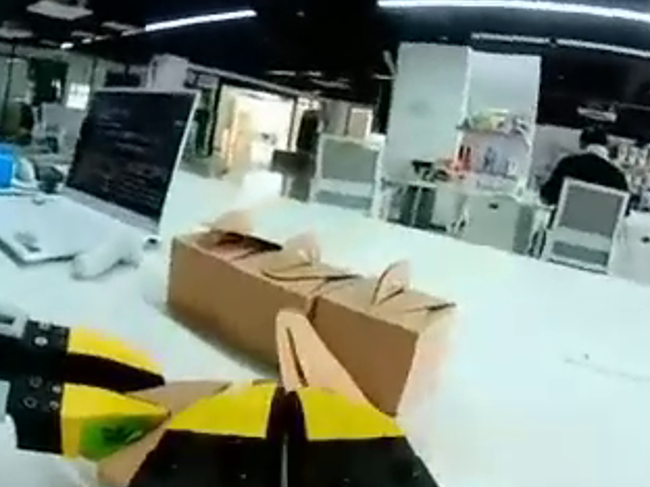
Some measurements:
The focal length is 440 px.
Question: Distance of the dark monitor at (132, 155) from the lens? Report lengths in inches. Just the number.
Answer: 28.9

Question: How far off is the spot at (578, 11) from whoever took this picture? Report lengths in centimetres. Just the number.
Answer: 312.1

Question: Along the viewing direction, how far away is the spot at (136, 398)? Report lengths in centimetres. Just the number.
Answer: 17.5

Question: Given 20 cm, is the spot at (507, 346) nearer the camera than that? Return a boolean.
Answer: False

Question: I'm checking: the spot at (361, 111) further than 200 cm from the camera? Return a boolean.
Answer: True

